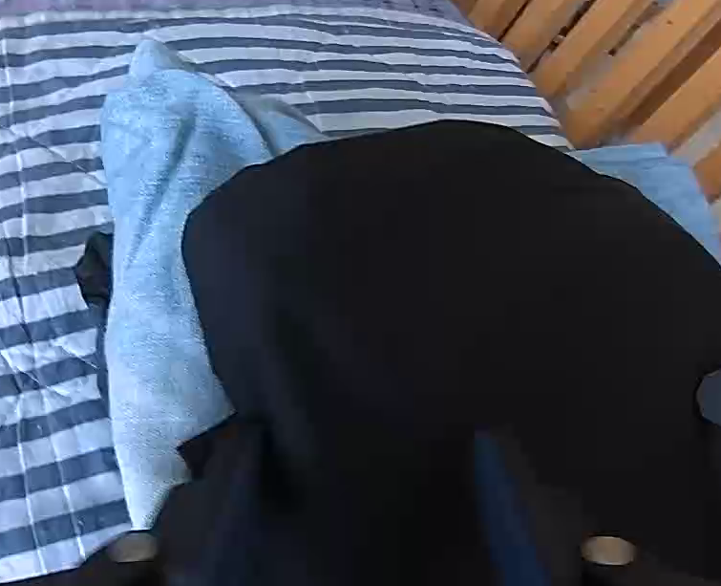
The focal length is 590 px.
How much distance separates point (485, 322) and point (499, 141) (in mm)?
76

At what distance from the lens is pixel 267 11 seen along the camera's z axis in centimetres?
46.3

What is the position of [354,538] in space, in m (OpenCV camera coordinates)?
(-0.001, 0.051, 0.117)

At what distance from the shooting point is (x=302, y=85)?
427mm

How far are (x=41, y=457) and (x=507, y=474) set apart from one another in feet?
0.751

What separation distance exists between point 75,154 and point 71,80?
65mm

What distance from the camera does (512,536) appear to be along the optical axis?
84 millimetres

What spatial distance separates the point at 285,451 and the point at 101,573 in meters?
0.059

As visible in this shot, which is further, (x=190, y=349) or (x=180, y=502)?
(x=190, y=349)

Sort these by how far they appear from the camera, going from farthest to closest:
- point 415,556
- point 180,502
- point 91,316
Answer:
point 91,316 > point 415,556 > point 180,502

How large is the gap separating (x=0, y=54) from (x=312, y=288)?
1.103ft

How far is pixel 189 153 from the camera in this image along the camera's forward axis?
0.590 ft

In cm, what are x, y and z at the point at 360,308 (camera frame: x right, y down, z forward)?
(0.0, 0.4, 15.0)

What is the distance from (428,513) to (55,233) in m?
0.258

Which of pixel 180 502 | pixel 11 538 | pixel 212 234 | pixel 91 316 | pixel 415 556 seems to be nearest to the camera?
pixel 180 502

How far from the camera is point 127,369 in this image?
0.154 metres

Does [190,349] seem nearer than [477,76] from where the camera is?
Yes

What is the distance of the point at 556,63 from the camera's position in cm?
56.6

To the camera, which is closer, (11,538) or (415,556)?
(415,556)

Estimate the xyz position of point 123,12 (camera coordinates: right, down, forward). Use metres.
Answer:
(-0.183, -0.214, 0.392)

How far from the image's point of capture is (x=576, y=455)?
152mm

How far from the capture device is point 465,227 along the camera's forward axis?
176mm

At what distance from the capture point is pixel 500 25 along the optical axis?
62.3 cm
